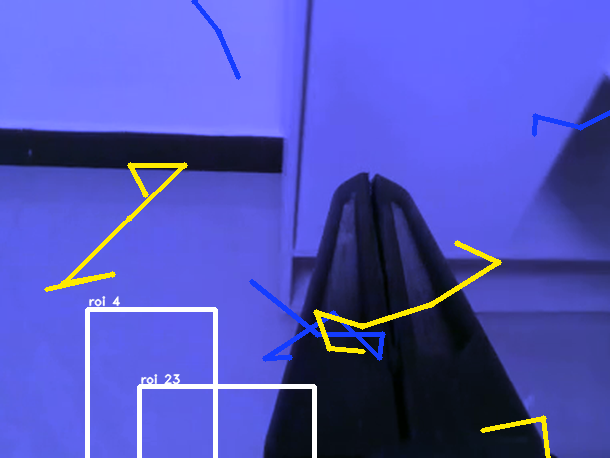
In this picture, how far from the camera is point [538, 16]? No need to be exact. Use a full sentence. The z-distance from the camera to point [538, 16] is 39 centimeters.
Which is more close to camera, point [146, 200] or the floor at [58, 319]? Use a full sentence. From the camera's viewpoint, the closer of point [146, 200] and the floor at [58, 319] is the floor at [58, 319].
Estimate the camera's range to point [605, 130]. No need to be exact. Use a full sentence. From the viewpoint of this photo, point [605, 130] is 77 centimeters away.
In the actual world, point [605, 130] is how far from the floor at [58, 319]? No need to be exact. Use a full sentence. The estimated distance from the floor at [58, 319] to point [605, 130] is 84 centimeters.
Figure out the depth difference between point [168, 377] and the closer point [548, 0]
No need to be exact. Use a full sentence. Compared with point [548, 0], point [168, 377] is farther from the lens by 28 centimeters.
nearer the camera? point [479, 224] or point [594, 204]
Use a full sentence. Between point [594, 204] and point [479, 224], the nearer to the camera turns out to be point [479, 224].
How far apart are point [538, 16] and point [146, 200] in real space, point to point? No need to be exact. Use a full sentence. A straight line from point [538, 16] to point [146, 200] would be 61 centimeters long.
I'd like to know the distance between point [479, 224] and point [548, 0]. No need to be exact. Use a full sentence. The 3D distance between point [479, 224] and point [548, 0] comes to 26 centimeters.
